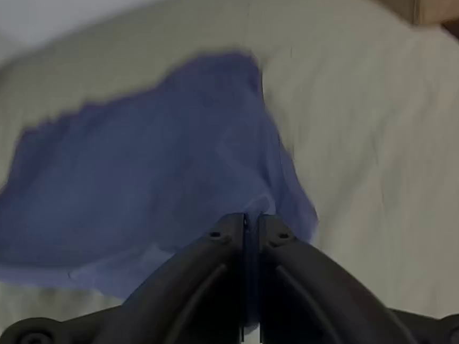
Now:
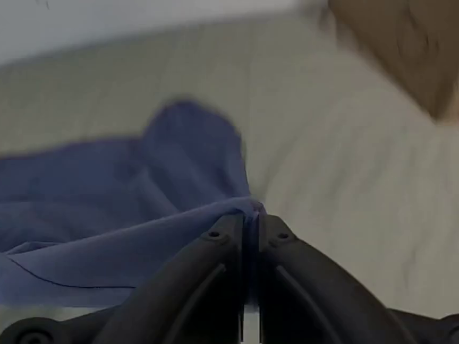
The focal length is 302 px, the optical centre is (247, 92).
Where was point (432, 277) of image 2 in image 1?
[403, 127]
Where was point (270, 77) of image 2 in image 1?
[269, 7]
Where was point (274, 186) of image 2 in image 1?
[266, 71]
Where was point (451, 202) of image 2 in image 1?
[422, 75]
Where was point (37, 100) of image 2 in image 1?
[81, 53]
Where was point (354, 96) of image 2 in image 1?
[338, 12]
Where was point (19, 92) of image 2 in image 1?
[65, 52]
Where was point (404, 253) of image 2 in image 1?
[375, 109]
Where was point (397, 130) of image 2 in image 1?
[374, 30]
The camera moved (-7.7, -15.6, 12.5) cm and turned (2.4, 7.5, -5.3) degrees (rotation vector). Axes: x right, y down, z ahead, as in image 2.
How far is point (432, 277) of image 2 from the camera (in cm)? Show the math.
In image 1: (403, 127)
Lens distortion: too large to triangulate
Estimated depth: about 29.9 cm
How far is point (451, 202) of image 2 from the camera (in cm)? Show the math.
In image 1: (422, 75)
Lens distortion: too large to triangulate
Estimated depth: about 38.5 cm
